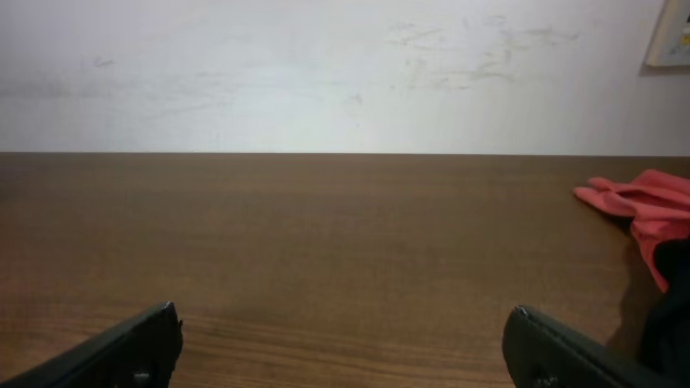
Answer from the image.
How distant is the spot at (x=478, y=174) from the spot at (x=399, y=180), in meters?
0.125
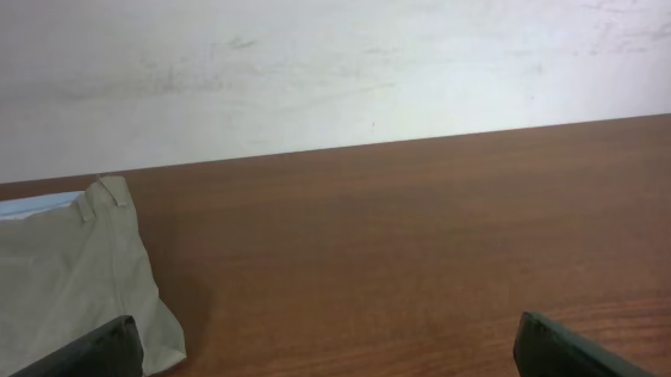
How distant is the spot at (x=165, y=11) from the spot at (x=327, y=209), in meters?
0.341
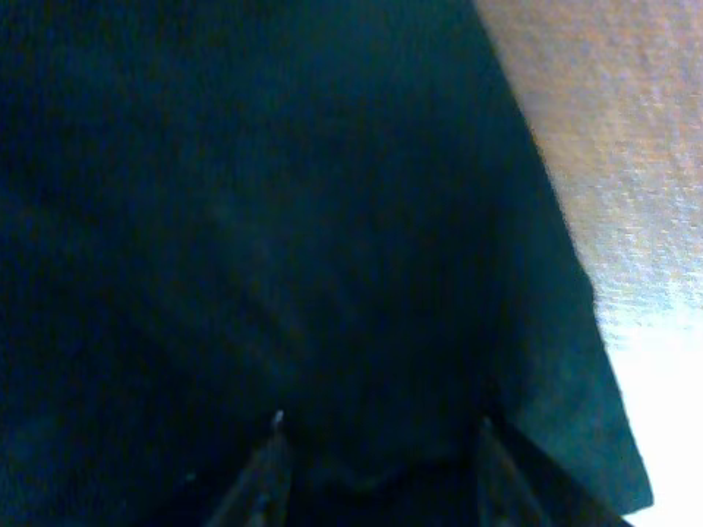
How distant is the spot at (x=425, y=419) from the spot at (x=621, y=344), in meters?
0.044
